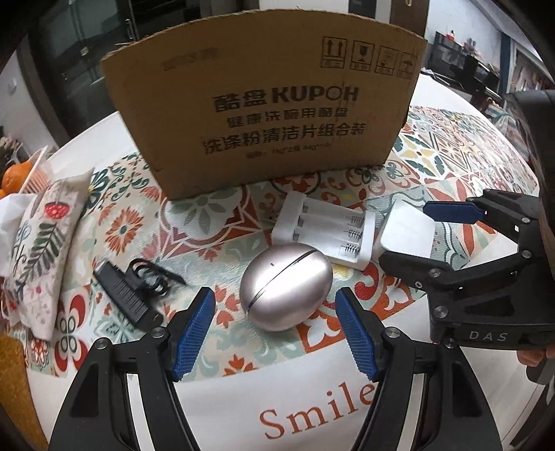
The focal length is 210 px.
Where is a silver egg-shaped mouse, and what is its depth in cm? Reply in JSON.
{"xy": [288, 281], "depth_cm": 12.2}
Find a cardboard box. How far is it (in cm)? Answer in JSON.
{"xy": [245, 98], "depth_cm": 11.6}
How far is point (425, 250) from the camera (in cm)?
13.1
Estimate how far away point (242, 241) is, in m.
0.167
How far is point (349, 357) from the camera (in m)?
0.120
